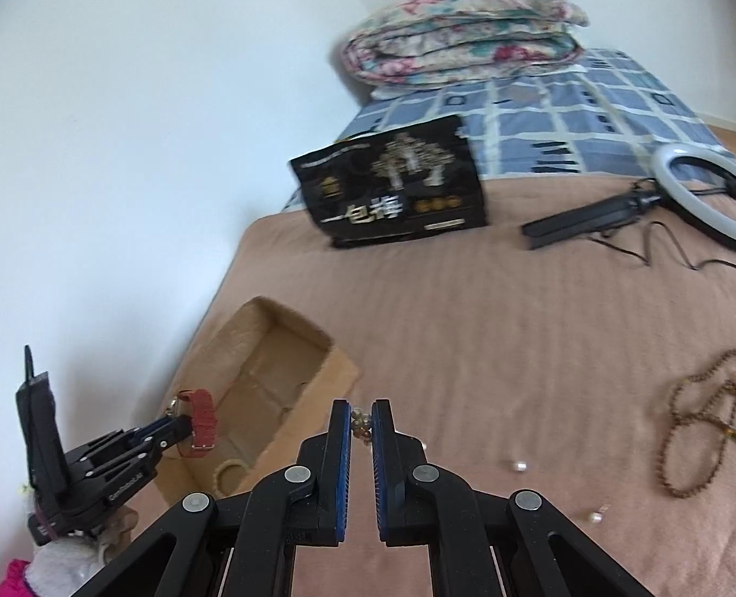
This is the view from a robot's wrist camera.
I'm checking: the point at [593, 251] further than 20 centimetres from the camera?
yes
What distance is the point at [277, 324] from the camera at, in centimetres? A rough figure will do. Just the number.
43
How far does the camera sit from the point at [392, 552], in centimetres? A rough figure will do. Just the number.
21
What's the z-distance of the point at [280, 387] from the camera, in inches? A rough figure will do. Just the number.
14
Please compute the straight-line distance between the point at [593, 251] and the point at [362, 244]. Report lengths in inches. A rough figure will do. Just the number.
12
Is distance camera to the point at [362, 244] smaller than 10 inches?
no
